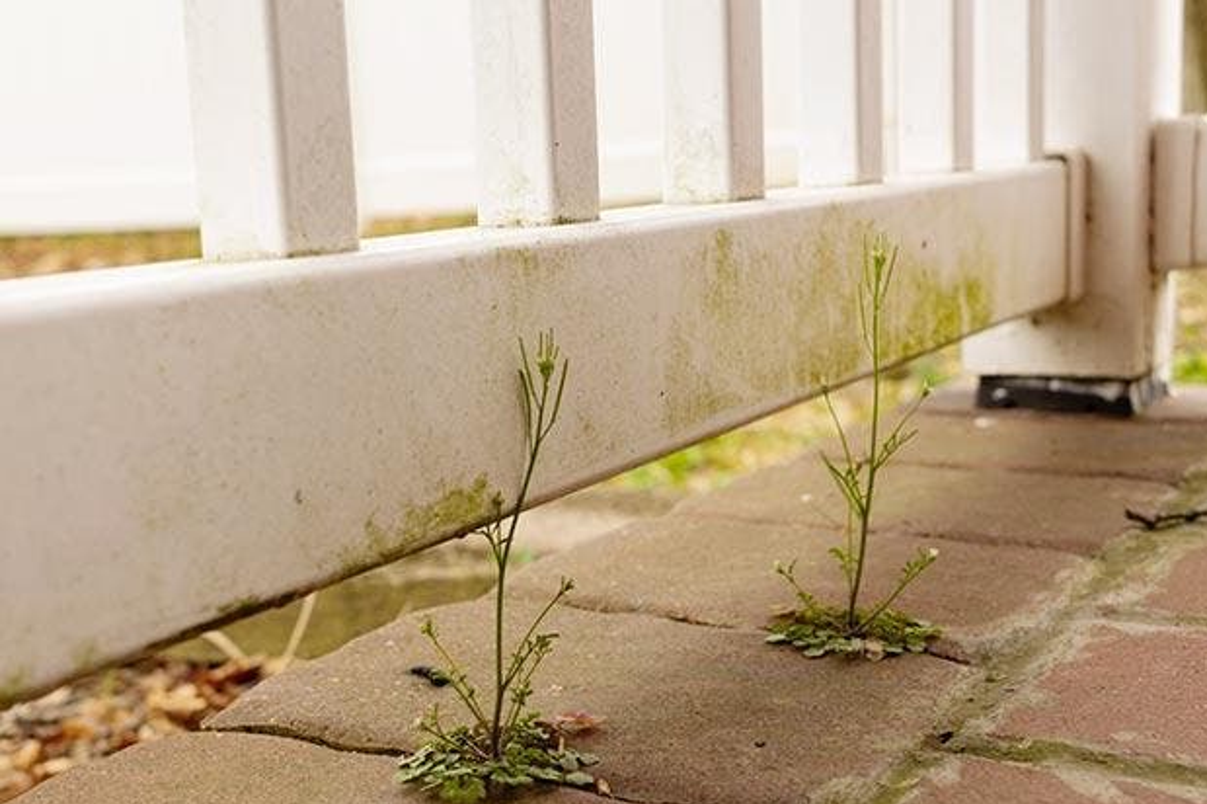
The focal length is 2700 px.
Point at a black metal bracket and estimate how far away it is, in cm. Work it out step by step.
Pixel: (1069, 395)
Endpoints: (975, 395), (1165, 395)
Size in the image = 1165 − 975 = 190 px
Real size ≈ 12.8 cm
Depth = focal length × real size ÷ size in the image = 2700 × 12.8 ÷ 190 = 181.9 cm
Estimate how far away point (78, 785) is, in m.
1.110
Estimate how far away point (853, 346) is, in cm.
138.6
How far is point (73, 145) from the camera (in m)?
2.238
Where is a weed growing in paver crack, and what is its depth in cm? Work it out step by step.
Pixel: (507, 721)
Endpoints: (476, 803), (546, 334)
Size in the image = √((546 − 476)² + (803 − 334)²) = 474 px
Real size ≈ 19.4 cm
Depth = focal length × real size ÷ size in the image = 2700 × 19.4 ÷ 474 = 110.5 cm
